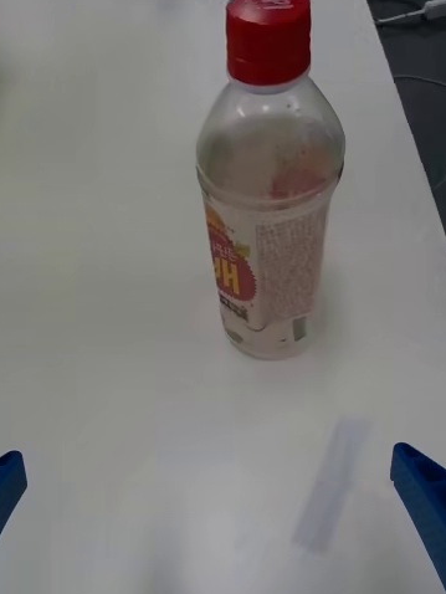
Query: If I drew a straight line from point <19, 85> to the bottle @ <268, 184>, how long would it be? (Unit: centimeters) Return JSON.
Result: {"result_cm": 45.4}
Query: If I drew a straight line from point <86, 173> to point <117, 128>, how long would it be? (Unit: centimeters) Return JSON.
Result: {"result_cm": 6.4}
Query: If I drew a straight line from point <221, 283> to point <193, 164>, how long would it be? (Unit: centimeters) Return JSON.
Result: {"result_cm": 19.1}
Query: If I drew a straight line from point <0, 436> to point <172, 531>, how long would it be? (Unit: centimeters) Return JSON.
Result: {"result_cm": 13.2}
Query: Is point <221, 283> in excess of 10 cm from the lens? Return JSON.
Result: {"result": true}
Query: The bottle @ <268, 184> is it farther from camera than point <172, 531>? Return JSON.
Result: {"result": false}
